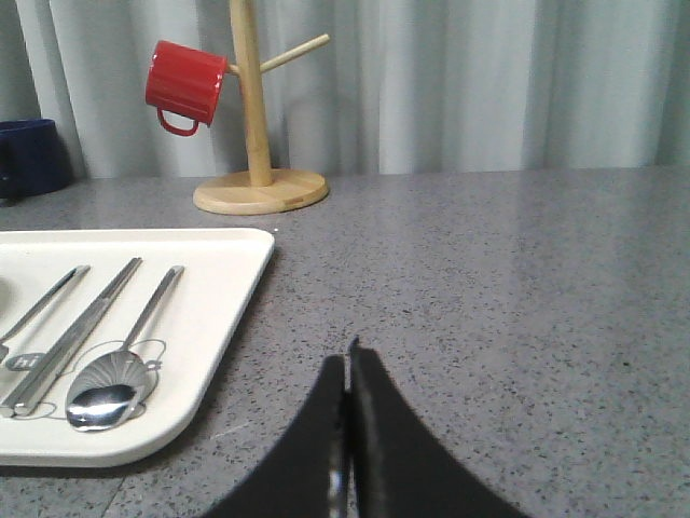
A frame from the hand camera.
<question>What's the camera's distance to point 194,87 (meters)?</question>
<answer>0.516 m.</answer>
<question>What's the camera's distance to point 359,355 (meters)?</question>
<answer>0.110 m.</answer>
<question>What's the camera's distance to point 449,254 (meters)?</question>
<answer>0.428 m.</answer>
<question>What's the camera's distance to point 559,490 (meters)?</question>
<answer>0.210 m.</answer>
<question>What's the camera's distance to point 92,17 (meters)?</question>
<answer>0.637 m.</answer>
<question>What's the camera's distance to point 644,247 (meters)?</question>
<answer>0.426 m.</answer>
